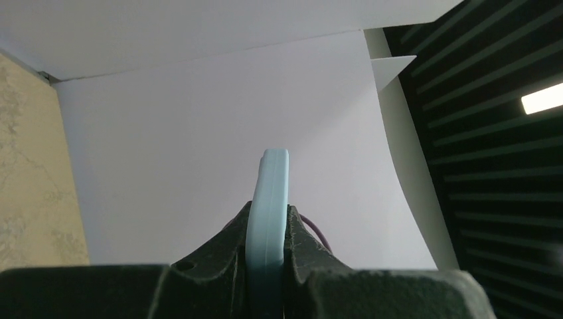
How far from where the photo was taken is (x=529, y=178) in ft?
7.035

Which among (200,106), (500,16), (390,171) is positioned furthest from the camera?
(500,16)

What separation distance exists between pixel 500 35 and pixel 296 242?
2760mm

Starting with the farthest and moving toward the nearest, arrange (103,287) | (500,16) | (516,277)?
(516,277) → (500,16) → (103,287)

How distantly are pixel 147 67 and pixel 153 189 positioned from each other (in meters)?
0.352

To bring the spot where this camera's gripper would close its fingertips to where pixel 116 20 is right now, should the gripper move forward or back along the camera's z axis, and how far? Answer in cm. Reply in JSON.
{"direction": "forward", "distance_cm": 45.9}

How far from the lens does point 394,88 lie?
2.969m

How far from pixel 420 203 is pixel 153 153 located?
265.5 cm

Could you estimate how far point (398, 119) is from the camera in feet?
9.584

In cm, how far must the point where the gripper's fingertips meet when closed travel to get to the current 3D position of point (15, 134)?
65.9

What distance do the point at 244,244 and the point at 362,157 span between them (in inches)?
33.17

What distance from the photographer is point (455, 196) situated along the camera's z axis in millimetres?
2797

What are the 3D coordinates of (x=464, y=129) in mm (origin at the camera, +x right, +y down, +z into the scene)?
(1622, -291, 2569)

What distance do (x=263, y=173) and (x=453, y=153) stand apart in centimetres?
307.5

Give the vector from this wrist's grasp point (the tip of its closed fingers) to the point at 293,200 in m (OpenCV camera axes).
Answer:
(0.029, 0.086, 0.676)

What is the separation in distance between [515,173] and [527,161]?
0.437 feet

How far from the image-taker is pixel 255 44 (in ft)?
2.814

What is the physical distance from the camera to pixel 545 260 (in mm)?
2144

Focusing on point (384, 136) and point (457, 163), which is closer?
point (384, 136)

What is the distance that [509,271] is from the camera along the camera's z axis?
242.0 cm

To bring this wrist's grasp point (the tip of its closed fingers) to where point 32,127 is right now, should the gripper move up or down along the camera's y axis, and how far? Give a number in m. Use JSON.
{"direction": "up", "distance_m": 0.099}

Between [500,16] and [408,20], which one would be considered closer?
[408,20]

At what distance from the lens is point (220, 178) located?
0.798 metres

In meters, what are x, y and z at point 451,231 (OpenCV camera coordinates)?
(1.631, 0.686, 2.793)

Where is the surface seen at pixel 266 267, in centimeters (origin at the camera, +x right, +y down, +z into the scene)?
(-0.6, 3.2, 8.6)

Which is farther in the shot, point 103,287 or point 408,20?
point 408,20

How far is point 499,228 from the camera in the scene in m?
2.445
